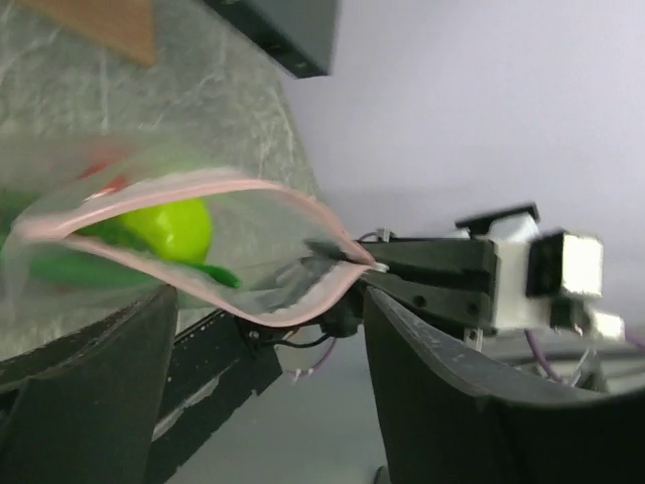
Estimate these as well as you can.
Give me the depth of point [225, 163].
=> 0.645 metres
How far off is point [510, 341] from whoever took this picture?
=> 0.831 metres
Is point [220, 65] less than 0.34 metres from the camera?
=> no
